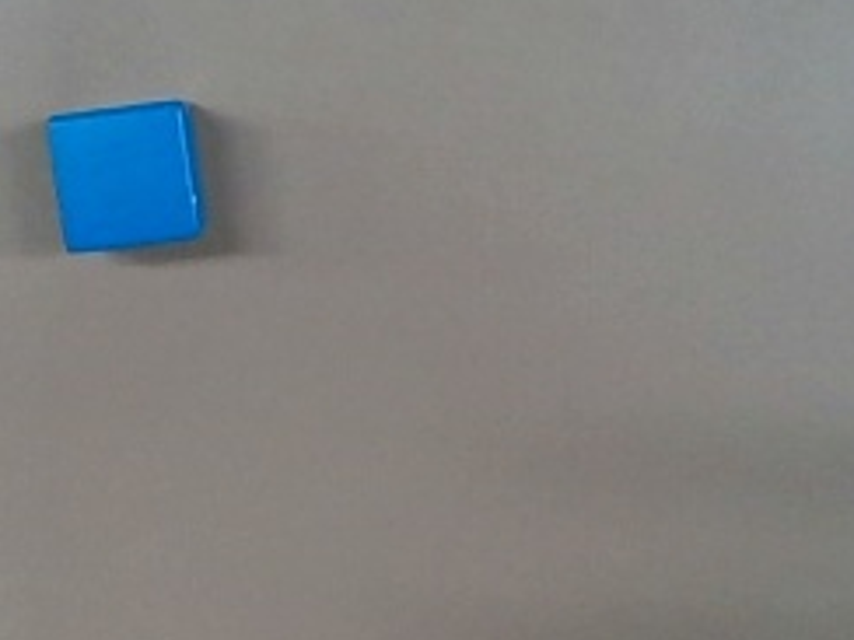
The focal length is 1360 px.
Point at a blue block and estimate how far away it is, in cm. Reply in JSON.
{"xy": [124, 159], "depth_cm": 48.5}
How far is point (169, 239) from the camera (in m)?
0.492
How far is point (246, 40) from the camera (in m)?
0.518
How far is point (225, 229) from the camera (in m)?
0.536
